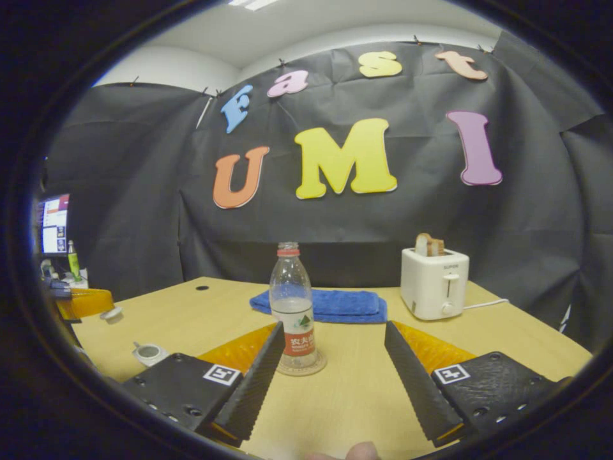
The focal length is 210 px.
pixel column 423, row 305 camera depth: 353 mm
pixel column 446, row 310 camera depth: 325 mm
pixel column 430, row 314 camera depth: 340 mm
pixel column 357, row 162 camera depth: 673 mm
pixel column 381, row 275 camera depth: 645 mm
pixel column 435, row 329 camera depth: 305 mm
